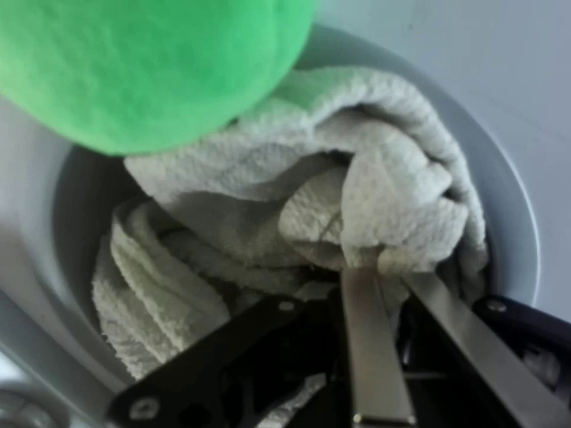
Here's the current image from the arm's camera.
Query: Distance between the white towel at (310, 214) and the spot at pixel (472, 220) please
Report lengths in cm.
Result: Approx. 4.2 cm.
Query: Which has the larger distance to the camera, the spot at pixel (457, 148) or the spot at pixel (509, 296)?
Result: The spot at pixel (509, 296).
